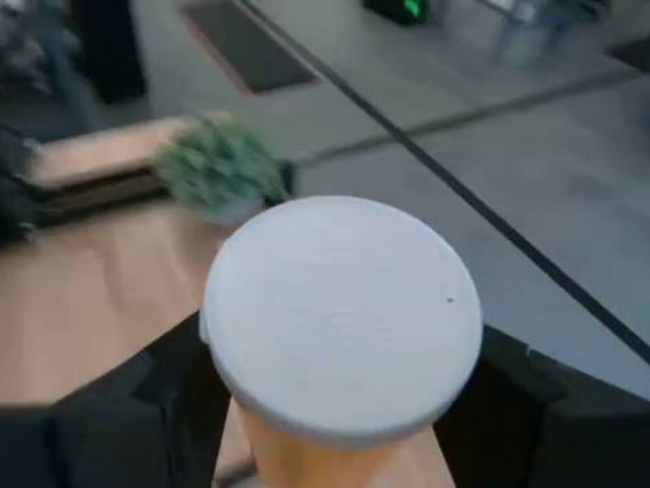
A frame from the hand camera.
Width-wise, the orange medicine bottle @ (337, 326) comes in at 48 millimeters.
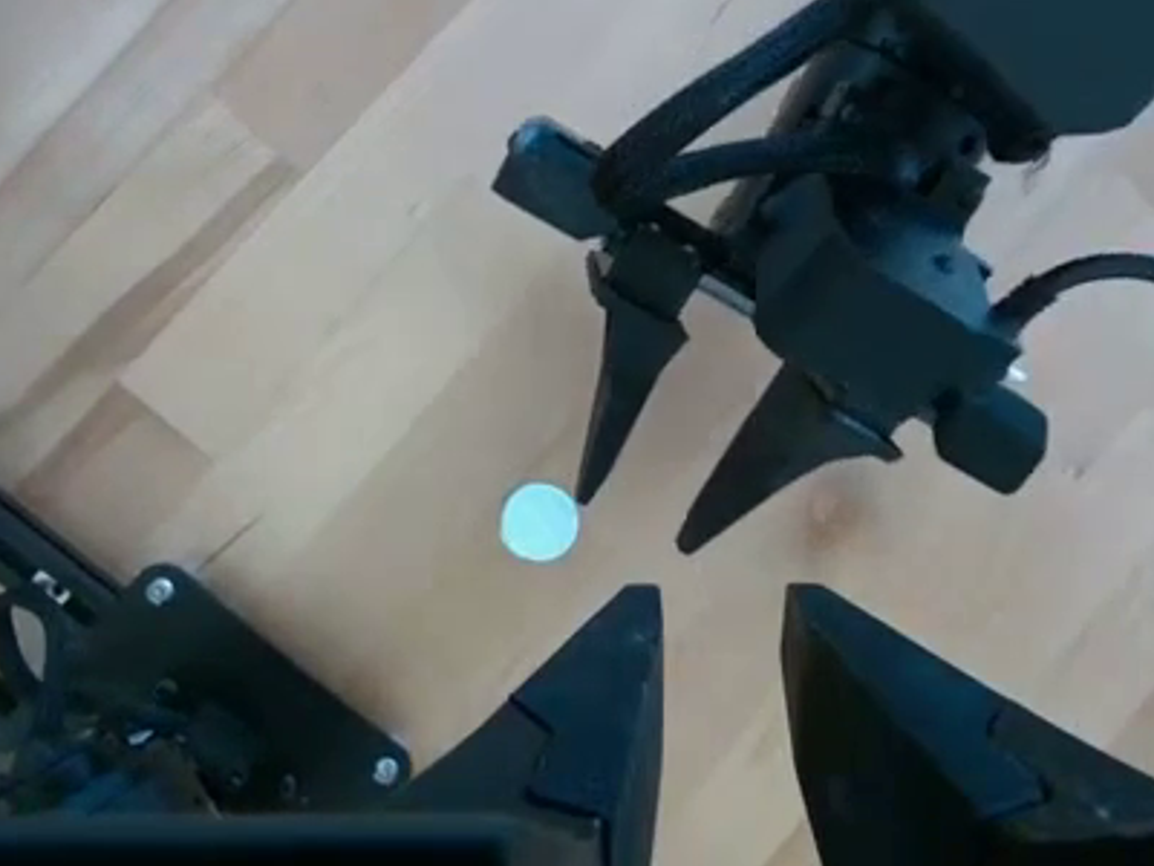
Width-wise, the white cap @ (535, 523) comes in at 31 millimeters.
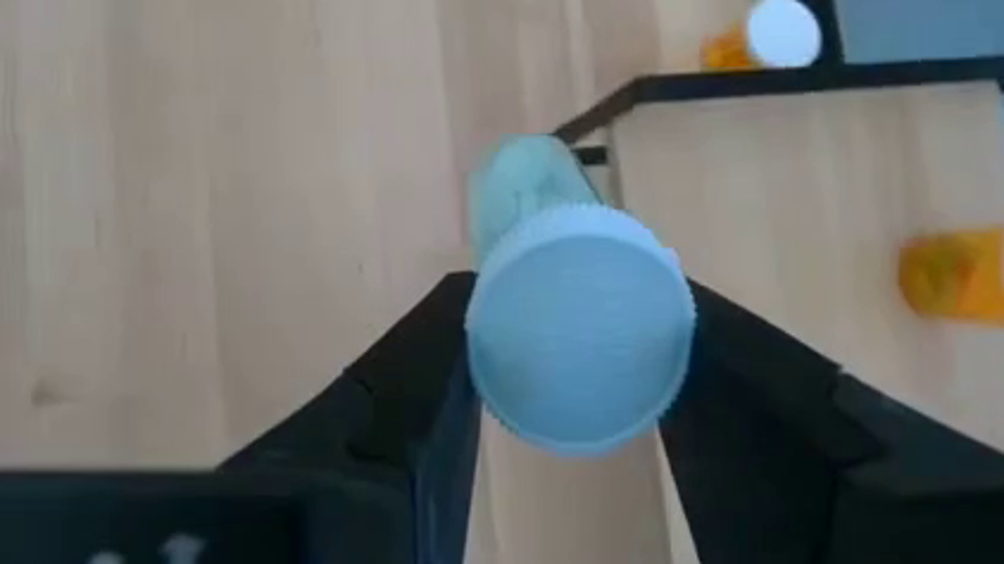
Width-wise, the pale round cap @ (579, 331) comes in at 25 millimeters.
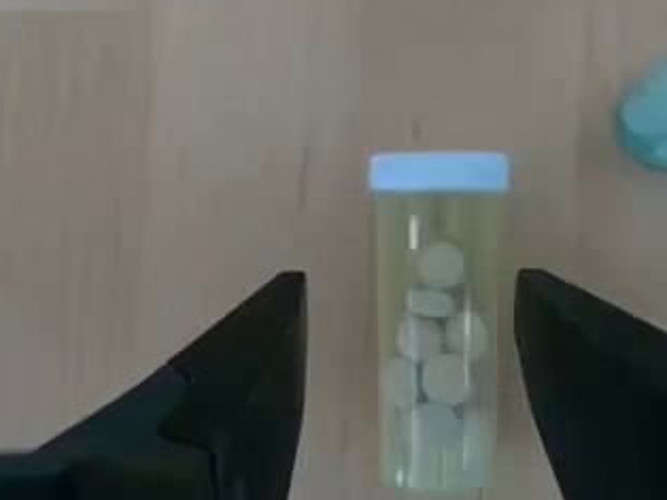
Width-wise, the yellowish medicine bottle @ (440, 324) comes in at 24 millimeters.
